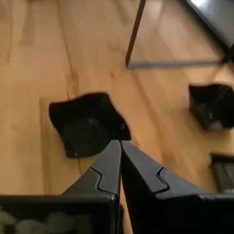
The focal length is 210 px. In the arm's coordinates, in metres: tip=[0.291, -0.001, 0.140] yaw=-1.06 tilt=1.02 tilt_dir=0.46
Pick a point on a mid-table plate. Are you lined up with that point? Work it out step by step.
Mid-table plate: at (86, 123)
Spot straight below the gripper: (103, 218)
Gap right in the image ≈ -0.024 m
Gap up in the image ≈ 0.125 m
Image right, in the arm's axes = (cos(yaw), sin(yaw)) = (cos(-1.06), sin(-1.06)) = (0.489, -0.872)
Image up, in the arm's axes = (-sin(yaw), cos(yaw)) = (0.872, 0.489)
Move = gap right × image right + gap up × image up = -0.024 × (0.489, -0.872) + 0.125 × (0.872, 0.489) = (0.097, 0.082) m
New position = tip + move = (0.291, -0.001) + (0.097, 0.082) = (0.388, 0.081) m
Distance to move = √(0.097² + 0.082²) = 0.127 m
Lined up (within 0.02 m)? 0.127 ≥ 0.02, so no
